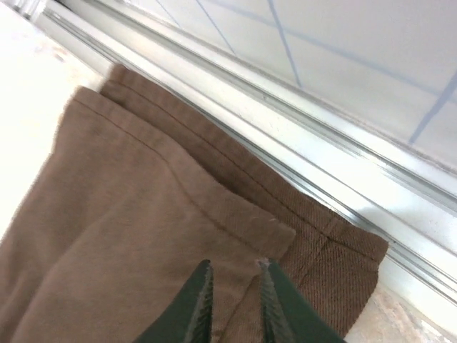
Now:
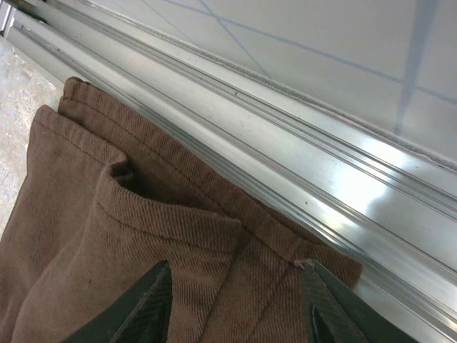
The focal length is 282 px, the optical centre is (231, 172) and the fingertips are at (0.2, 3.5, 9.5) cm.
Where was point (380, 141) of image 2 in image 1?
[395, 147]
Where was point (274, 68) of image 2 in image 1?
[313, 77]
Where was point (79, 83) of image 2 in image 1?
[126, 70]
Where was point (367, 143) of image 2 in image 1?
[382, 148]
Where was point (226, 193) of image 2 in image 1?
[269, 177]
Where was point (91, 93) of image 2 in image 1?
[137, 80]
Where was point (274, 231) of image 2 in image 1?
[314, 210]
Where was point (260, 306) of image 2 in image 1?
[300, 273]
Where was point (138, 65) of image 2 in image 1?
[171, 61]
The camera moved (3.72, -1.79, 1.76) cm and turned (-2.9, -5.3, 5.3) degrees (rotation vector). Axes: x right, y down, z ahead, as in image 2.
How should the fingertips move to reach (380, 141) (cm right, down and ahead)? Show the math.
Same point in image 1: (395, 147)
Lens distortion: small
With the camera's turn undone = (395, 147) rotated by (2.9, 5.3, -5.3) degrees = (429, 113)
Shift in x = 429 − 380 = 49 px
Pixels from centre = 429 − 231 = 198 px
Depth = (focal length × move right − pixels from centre × move ahead) / shift = (282 × 3.72 − 198 × 1.76) / 49 = (1049.04 − 348.48) / 49 = 700.56 / 49 = 14.3 cm
Right of the camera = (x − centre x) × depth / focal length = (380 − 231) × 14.3 / 282 = 7.6 cm
Down from the camera = (y − centre y) × depth / focal length = (141 − 172) × 14.3 / 282 = -1.6 cm
From the fingertips = (right, down, depth) − fingertips = (7.6, -1.6, 14.3) − (0.2, 3.5, 9.5) = (7.4, -5.1, 4.8) cm
Would closing now pinch that exact spot? no
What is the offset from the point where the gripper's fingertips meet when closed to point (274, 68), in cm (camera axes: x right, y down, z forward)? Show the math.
Same point in image 1: (313, 77)
Lens distortion: small
With the camera's turn undone = (313, 77) rotated by (2.9, 5.3, -5.3) degrees = (334, 49)
Shift in x = 334 − 274 = 60 px
Pixels from centre = 334 − 231 = 103 px
Depth = (focal length × move right − pixels from centre × move ahead) / shift = (282 × 3.72 − 103 × 1.76) / 60 = (1049.04 − 181.28) / 60 = 867.76 / 60 = 14.5 cm
Right of the camera = (x − centre x) × depth / focal length = (274 − 231) × 14.5 / 282 = 2.2 cm
Down from the camera = (y − centre y) × depth / focal length = (68 − 172) × 14.5 / 282 = -5.3 cm
From the fingertips = (right, down, depth) − fingertips = (2.2, -5.3, 14.5) − (0.2, 3.5, 9.5) = (2.0, -8.8, 5.0) cm
Would closing now pinch that exact spot? no
